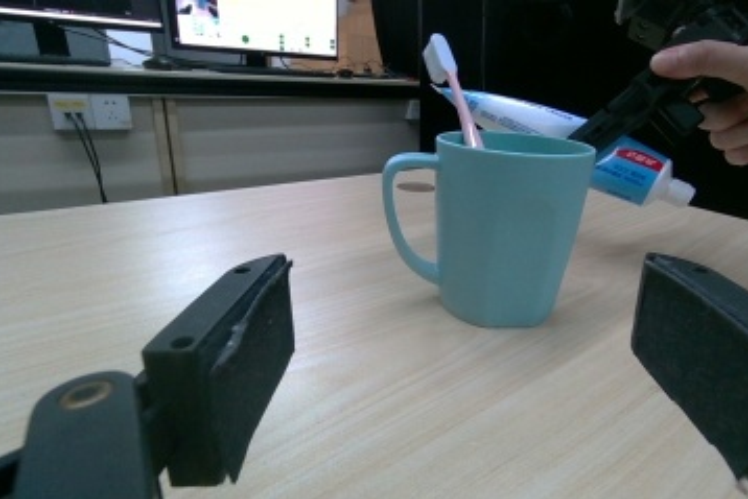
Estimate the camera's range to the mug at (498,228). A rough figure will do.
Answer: 23 cm
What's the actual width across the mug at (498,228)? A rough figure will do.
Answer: 10 cm
